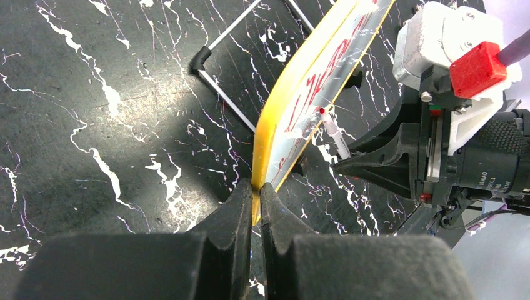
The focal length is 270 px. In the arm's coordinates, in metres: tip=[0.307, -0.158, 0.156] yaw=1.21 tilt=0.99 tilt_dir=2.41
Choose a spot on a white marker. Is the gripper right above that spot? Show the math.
White marker: at (332, 128)
Going straight down, the gripper lands at: (189, 172)
Offset right in the image ~ 0.095 m
Offset up in the image ~ 0.041 m
Image right, in the arm's axes = (cos(yaw), sin(yaw)) = (cos(1.21), sin(1.21)) = (0.353, 0.936)
Image up, in the arm's axes = (-sin(yaw), cos(yaw)) = (-0.936, 0.353)
Move = offset right * image right + offset up * image up = 0.095 * (0.353, 0.936) + 0.041 * (-0.936, 0.353) = (-0.005, 0.103) m
Goal = tip + move = (0.307, -0.158) + (-0.005, 0.103) = (0.302, -0.055) m
Distance to move = sqrt((-0.005)**2 + 0.103**2) = 0.103 m
Lined up (within 0.02 m)? 0.103 >= 0.02, so no
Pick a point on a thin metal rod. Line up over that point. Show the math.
Thin metal rod: at (205, 75)
Going straight down, the gripper lands at: (189, 172)
Offset right in the image ~ 0.013 m
Offset up in the image ~ 0.099 m
Image right, in the arm's axes = (cos(yaw), sin(yaw)) = (cos(1.21), sin(1.21)) = (0.353, 0.936)
Image up, in the arm's axes = (-sin(yaw), cos(yaw)) = (-0.936, 0.353)
Move = offset right * image right + offset up * image up = 0.013 * (0.353, 0.936) + 0.099 * (-0.936, 0.353) = (-0.088, 0.047) m
Goal = tip + move = (0.307, -0.158) + (-0.088, 0.047) = (0.219, -0.111) m
Distance to move = sqrt((-0.088)**2 + 0.047**2) = 0.100 m
Lined up already (within 0.02 m)? 0.100 >= 0.02, so no
